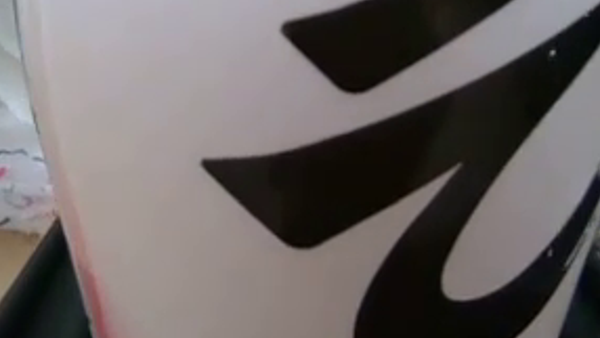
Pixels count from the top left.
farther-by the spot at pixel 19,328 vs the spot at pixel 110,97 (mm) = 27
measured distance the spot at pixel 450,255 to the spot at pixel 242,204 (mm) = 21
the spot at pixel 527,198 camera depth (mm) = 66
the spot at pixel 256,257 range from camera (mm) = 63
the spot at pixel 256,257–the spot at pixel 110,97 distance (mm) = 19
